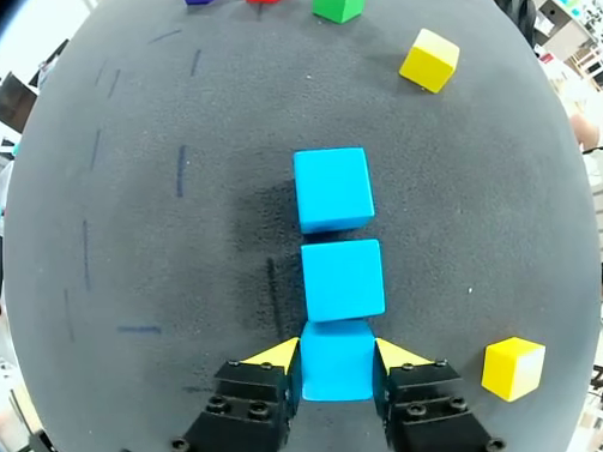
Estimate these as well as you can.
[INFO] deeper of the spot at (234, 89) and the spot at (308, 308): spot at (234, 89)
[INFO] the spot at (161, 288) distance to camera (inches): 4.8
[INFO] estimated depth of the spot at (475, 297) (inches): 4.7
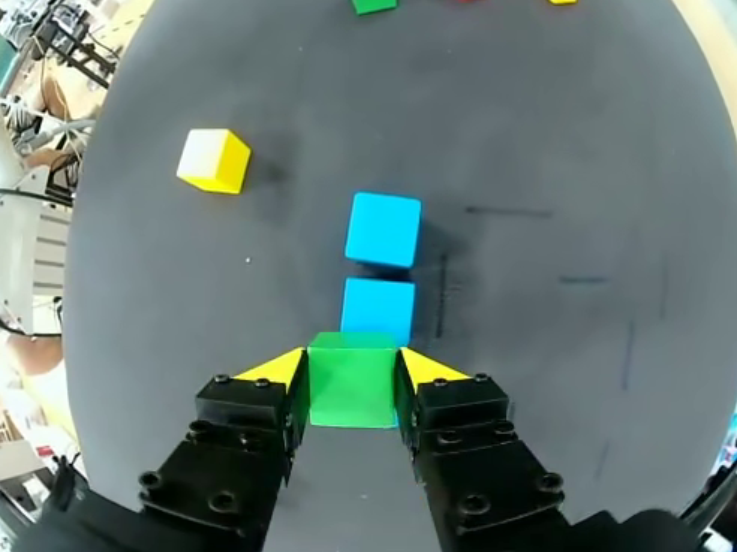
[INFO] deeper of the spot at (98, 195) and the spot at (613, 323): spot at (98, 195)
[INFO] the spot at (616, 189) distance to camera (inches): 5.9
[INFO] estimated depth of the spot at (550, 150) (inches): 6.2
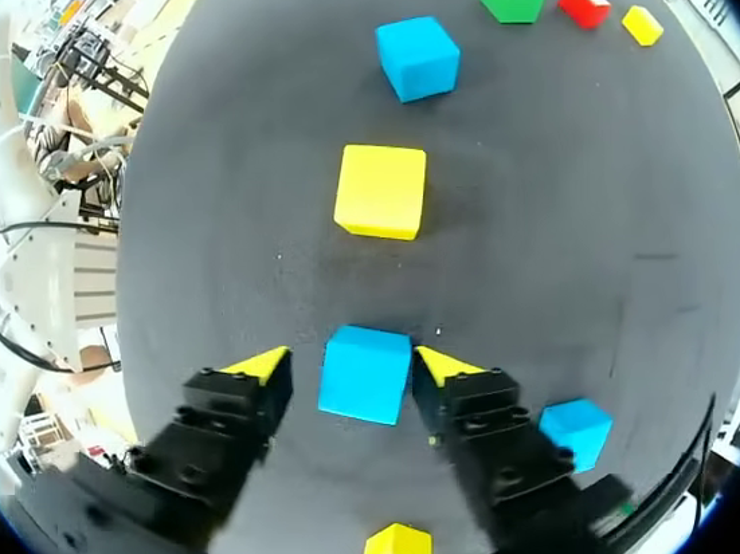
[INFO] deeper of the spot at (374, 73) and the spot at (159, 349): spot at (159, 349)
[INFO] the spot at (548, 118) distance to camera (inches): 4.4
[INFO] estimated depth of the spot at (387, 121) (inches): 4.9
